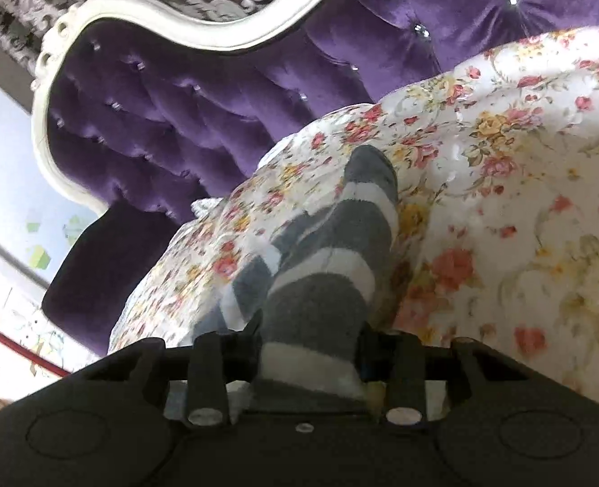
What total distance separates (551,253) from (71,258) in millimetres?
782

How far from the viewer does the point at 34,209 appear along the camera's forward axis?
0.679 metres

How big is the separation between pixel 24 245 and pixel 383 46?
36.25 inches

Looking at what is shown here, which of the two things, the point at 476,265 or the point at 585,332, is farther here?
the point at 476,265

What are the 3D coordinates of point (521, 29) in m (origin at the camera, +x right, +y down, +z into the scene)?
(0.176, -0.170, 0.183)

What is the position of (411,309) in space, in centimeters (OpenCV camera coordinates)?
(5.6, 3.3, 16.1)

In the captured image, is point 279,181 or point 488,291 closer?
point 488,291

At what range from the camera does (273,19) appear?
13.78 inches

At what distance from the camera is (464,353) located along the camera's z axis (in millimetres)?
77

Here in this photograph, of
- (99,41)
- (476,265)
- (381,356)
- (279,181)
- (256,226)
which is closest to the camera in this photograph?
(381,356)

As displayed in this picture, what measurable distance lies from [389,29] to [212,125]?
0.334 meters

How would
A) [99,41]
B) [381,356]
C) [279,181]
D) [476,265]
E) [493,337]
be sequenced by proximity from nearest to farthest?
1. [381,356]
2. [493,337]
3. [476,265]
4. [279,181]
5. [99,41]

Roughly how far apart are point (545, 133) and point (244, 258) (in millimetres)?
277

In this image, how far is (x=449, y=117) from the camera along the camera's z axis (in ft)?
0.744

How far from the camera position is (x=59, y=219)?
0.721m

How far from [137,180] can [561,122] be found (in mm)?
678

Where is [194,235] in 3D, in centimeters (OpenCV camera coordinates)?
(-18.4, -1.4, 57.3)

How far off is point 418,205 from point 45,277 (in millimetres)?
915

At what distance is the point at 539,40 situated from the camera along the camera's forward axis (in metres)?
0.170

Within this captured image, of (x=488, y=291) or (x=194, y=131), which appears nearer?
(x=488, y=291)

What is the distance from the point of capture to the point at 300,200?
12.79 inches

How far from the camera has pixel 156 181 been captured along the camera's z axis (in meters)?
0.618

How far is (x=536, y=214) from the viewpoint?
132 mm
